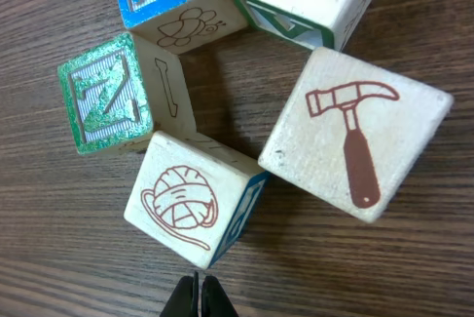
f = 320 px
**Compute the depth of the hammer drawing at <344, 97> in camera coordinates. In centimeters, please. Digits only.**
6.8

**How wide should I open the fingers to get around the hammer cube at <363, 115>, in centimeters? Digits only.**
2.9

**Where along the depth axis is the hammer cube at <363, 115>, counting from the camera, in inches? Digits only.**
2.6

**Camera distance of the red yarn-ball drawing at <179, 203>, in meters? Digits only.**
0.087

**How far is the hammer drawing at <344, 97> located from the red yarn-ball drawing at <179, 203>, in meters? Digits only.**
0.048

